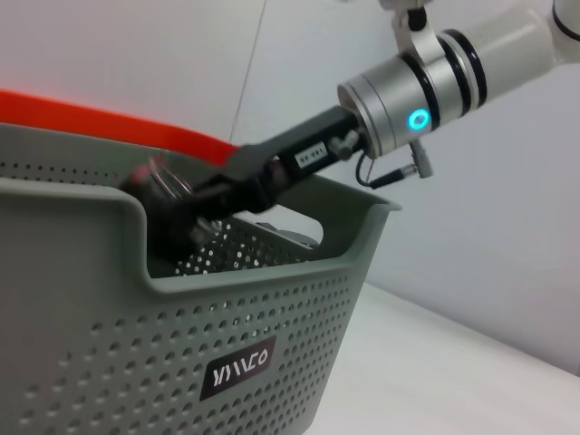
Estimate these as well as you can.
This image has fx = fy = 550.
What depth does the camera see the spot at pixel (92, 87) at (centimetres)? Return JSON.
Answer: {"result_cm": 46.1}
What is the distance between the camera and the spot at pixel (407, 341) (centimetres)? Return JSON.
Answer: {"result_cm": 71.7}
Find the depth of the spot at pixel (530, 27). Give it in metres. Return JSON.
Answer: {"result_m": 0.364}
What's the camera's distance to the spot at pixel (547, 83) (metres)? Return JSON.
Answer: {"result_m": 0.811}
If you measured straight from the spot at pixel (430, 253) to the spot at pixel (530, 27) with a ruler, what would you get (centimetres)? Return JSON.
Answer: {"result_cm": 56.8}
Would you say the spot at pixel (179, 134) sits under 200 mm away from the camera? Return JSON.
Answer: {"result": false}
